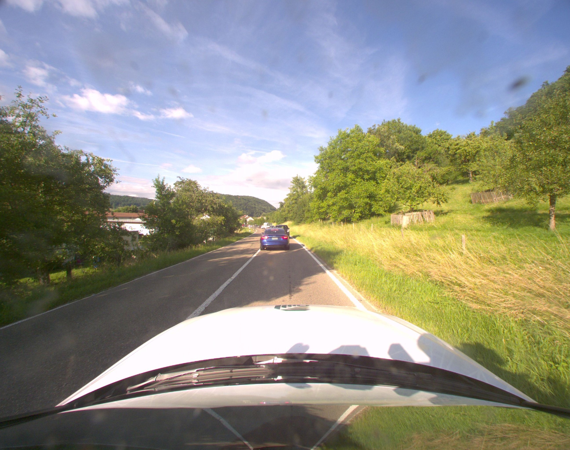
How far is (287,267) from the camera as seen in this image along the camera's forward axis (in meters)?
7.65

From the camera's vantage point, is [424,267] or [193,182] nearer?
[424,267]

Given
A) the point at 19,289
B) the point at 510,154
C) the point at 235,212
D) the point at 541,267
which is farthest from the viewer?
the point at 235,212

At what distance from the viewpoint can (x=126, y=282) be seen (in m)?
6.09

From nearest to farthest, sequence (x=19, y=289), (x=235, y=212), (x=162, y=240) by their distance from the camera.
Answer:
(x=19, y=289), (x=162, y=240), (x=235, y=212)

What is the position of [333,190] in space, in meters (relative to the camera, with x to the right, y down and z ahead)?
(5.13, -3.78, 24.83)

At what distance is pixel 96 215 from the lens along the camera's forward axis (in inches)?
542

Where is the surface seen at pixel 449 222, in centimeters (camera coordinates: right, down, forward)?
(947, -7, 1259)

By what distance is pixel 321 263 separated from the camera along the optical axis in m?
8.52

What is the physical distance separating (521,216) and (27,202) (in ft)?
67.9

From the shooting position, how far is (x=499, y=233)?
9533 millimetres

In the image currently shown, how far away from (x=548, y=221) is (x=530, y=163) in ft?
8.37

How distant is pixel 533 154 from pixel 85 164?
1503cm

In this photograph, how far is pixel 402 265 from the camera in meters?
5.83

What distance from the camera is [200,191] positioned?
971 inches

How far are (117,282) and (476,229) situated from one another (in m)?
15.0

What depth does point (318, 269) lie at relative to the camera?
24.0 ft

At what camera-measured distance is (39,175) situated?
6.16 metres

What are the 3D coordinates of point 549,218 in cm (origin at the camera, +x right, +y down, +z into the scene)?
(1245, -24, 1020)

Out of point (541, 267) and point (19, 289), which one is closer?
point (541, 267)

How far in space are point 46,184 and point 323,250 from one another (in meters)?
10.9

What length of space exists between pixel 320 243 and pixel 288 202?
42832 millimetres

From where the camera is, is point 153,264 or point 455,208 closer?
point 153,264
